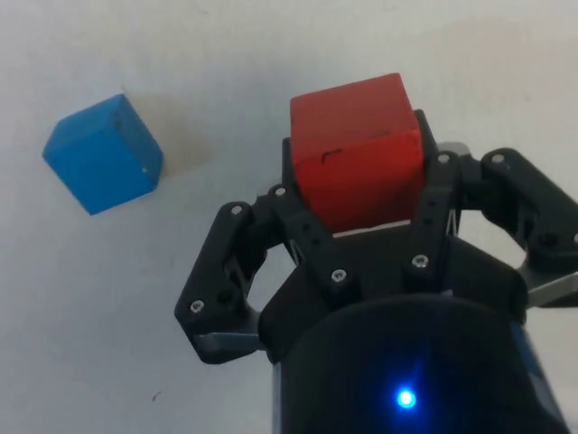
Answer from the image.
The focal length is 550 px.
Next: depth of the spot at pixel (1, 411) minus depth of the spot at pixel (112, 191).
about 18.6 centimetres
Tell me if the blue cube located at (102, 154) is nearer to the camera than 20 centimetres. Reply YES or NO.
NO
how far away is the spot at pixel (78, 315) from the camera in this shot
about 47.0 centimetres
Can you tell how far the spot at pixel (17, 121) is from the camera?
about 36.7 centimetres
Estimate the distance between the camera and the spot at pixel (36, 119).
about 36.7 centimetres
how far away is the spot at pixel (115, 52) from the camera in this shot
about 34.7 centimetres
